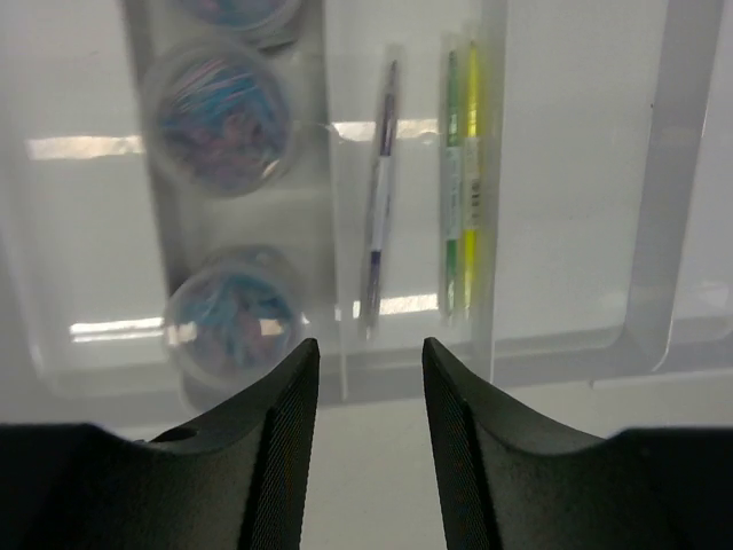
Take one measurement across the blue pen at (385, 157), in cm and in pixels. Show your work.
Physical size ≈ 15.0 cm
Edges: (367, 335), (396, 61)
Apparent size = sqrt((396 - 367)^2 + (335 - 61)^2) = 276 px
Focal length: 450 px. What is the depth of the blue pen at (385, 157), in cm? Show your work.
Distance = focal length * physical size / apparent size = 450 * 15.0 / 276 = 24.5 cm
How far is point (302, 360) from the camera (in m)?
0.121
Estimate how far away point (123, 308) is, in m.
0.246
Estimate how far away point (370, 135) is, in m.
0.239
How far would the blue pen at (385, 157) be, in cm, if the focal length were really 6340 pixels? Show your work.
Distance = focal length * physical size / apparent size = 6340 * 15.0 / 276 = 344.6 cm
